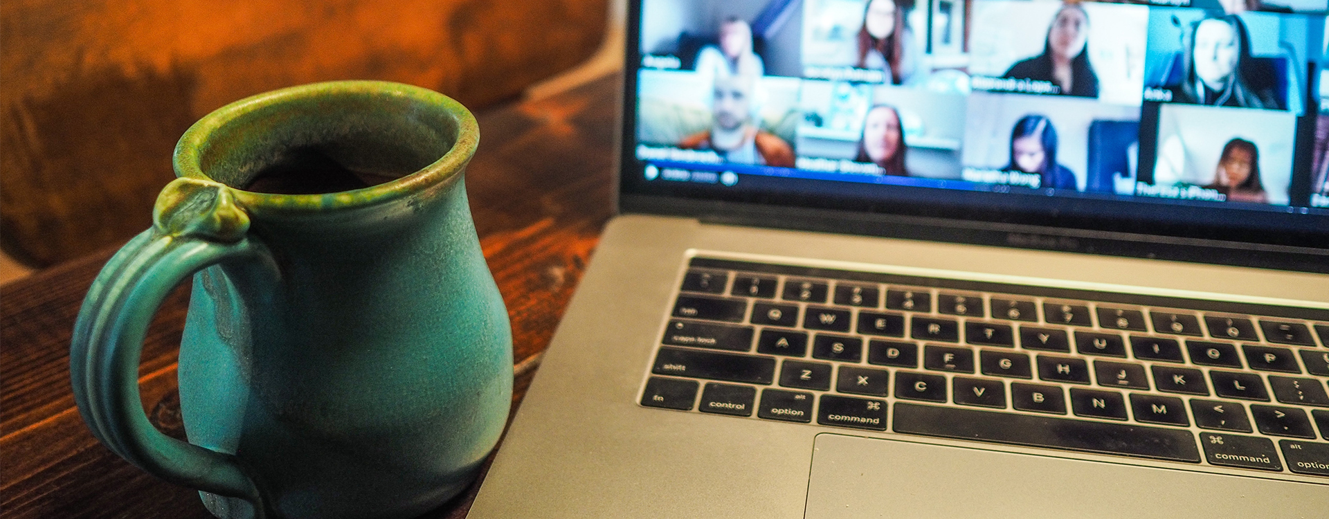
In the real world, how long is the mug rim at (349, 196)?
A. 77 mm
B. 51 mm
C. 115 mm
A. 77 mm
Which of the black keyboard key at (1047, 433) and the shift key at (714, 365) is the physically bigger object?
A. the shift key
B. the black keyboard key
B. the black keyboard key
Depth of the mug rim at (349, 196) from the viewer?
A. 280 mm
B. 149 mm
A. 280 mm
